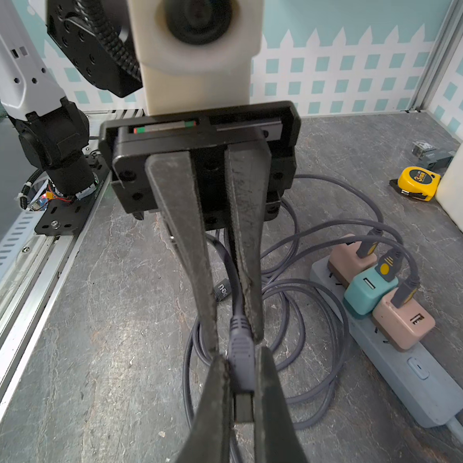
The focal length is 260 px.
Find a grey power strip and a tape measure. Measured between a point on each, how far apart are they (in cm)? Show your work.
Grey power strip: at (426, 389), depth ≈ 23.7 cm
Tape measure: at (416, 184), depth ≈ 42.1 cm
Gap across the image ≈ 23.3 cm
Depth gap = 42.1 − 23.7 = 18.4 cm
Straight-line distance = √(gap across the image² + depth gap²) = √(23.3² + 18.4²) = 29.7 cm
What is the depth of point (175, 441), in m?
0.240
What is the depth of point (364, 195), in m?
0.426
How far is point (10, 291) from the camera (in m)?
0.345
